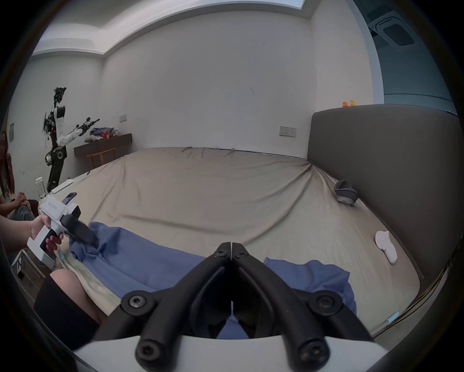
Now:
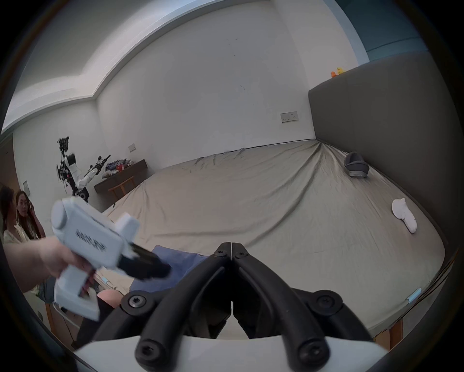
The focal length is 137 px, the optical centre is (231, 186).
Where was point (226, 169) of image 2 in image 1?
[213, 164]
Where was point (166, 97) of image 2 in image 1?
[173, 77]
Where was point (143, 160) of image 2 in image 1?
[130, 135]
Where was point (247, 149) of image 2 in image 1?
[237, 151]
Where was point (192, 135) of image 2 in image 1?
[187, 123]
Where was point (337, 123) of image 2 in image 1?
[333, 149]
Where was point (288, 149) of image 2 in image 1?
[279, 162]
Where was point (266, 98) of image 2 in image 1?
[270, 108]
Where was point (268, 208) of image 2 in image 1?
[256, 213]
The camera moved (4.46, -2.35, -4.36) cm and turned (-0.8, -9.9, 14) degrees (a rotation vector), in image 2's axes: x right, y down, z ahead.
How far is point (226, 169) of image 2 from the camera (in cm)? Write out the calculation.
Match in image 1: (213, 164)
Lens distortion: small
Without the rotation = (213, 164) rotated by (0.8, 9.9, -14) degrees = (232, 164)
Shift in x = 232 - 226 = 6 px, too small to triangulate
Estimated depth: about 95.6 cm
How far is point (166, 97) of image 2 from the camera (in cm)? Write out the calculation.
Match in image 1: (173, 77)
Lens distortion: too large to triangulate
Estimated depth: about 132.4 cm
